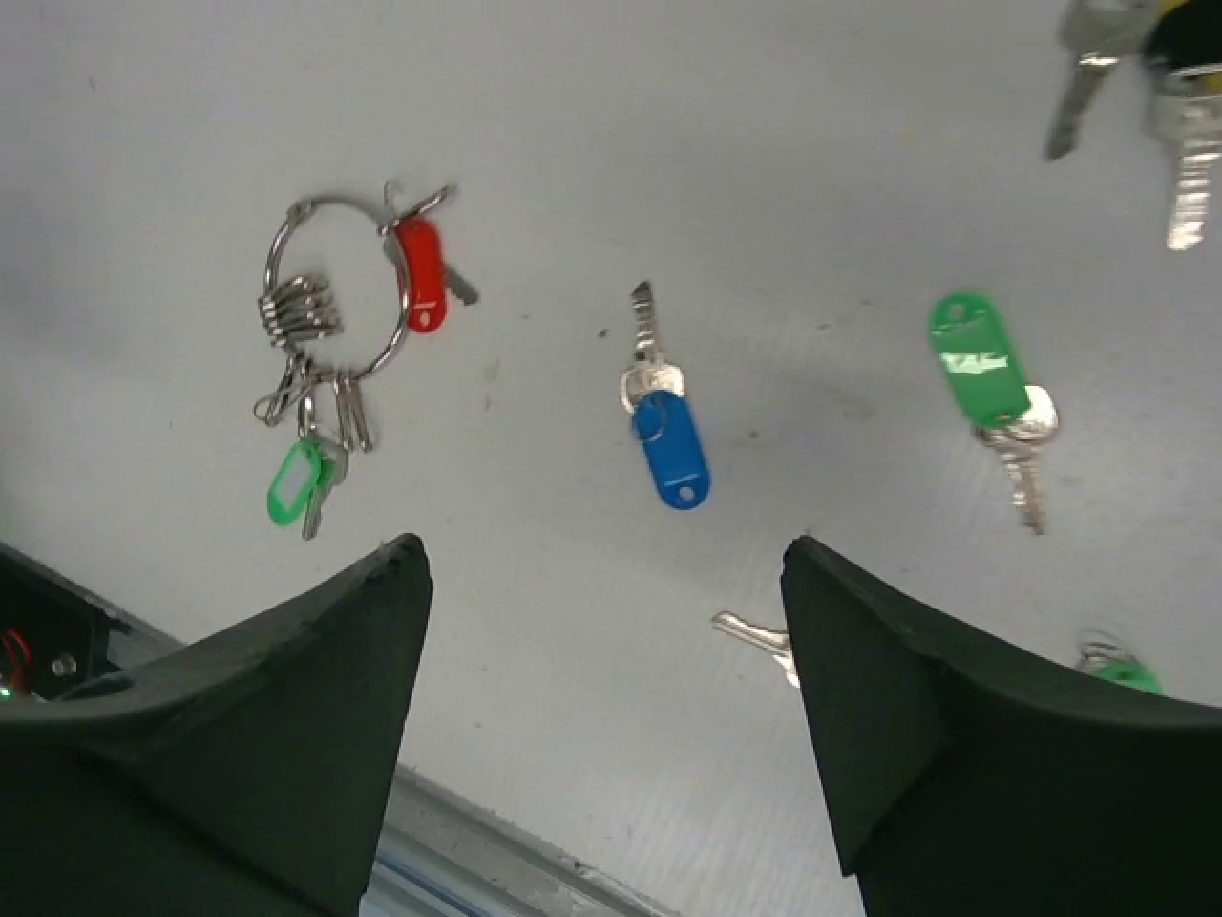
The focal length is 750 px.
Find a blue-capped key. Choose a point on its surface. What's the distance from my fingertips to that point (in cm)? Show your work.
Where the fingertips would meet: at (606, 552), depth ~ 14.9 cm
Blue-capped key: at (663, 425), depth ~ 29.2 cm
Ahead = object depth - fingertip depth = 29.2 - 14.9 = 14.3 cm
Right of the fingertips ~ 2.1 cm
Down from the fingertips ~ -3.3 cm
Distance = sqrt(ahead**2 + right**2 + down**2) = sqrt(14.3**2 + 2.1**2 + (-3.3)**2) = 14.8 cm
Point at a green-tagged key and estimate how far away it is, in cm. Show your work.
Pixel: (969, 339)
Edge pixels: (952, 297), (1006, 425)
Size in pixels = sqrt((1006 - 952)**2 + (425 - 297)**2) = 139 px
Actual size ~ 4.8 cm
Depth = focal length * actual size / size in pixels = 750 * 4.8 / 139 = 25.9 cm
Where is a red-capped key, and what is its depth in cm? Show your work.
Pixel: (417, 237)
Edge pixels: (414, 216), (431, 331)
Size in pixels = sqrt((431 - 414)**2 + (331 - 216)**2) = 116 px
Actual size ~ 4.9 cm
Depth = focal length * actual size / size in pixels = 750 * 4.9 / 116 = 31.7 cm
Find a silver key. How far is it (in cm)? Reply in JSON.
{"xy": [1104, 33], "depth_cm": 23.2}
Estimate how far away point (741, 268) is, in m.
0.280
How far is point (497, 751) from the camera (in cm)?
34.7
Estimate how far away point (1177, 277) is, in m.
0.236
